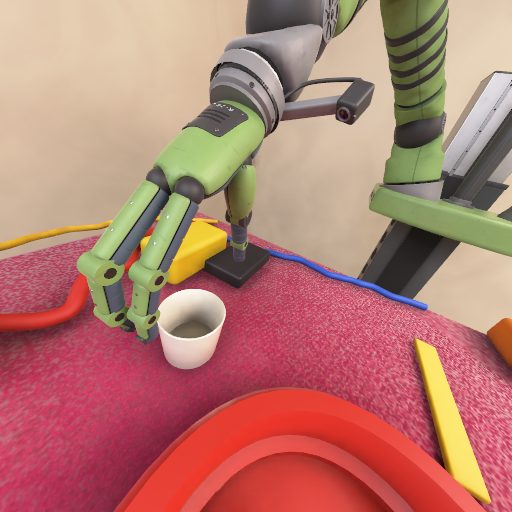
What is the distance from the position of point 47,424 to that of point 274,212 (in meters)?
1.755

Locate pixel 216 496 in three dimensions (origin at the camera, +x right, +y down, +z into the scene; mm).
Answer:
(-28, 173, 140)

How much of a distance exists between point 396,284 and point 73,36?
1.483m

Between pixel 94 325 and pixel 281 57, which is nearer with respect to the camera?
pixel 281 57

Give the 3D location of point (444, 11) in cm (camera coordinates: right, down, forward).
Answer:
(34.5, -44.7, 35.6)

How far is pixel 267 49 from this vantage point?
0.143 m

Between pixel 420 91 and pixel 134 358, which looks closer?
pixel 134 358

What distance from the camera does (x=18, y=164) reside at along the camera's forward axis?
1.856 feet

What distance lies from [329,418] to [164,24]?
1.227 metres

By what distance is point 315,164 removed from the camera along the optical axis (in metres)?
1.490

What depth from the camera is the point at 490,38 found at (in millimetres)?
938

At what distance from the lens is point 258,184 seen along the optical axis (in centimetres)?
176.5

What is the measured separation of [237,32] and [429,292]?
6.741 feet

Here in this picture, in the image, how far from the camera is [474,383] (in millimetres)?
277

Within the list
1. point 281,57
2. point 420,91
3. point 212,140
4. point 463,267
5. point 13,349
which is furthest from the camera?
point 463,267

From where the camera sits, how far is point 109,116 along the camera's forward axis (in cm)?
70.3

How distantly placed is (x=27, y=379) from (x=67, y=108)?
806mm

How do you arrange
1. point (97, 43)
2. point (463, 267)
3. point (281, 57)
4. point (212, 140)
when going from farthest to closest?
point (463, 267) → point (97, 43) → point (281, 57) → point (212, 140)

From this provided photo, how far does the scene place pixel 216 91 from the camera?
0.501ft

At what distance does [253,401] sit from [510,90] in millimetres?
1095

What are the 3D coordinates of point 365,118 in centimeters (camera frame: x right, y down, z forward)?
(70.7, -88.8, 125.8)

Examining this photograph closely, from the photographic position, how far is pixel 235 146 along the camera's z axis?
0.434 feet

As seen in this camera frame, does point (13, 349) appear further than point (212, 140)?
Yes
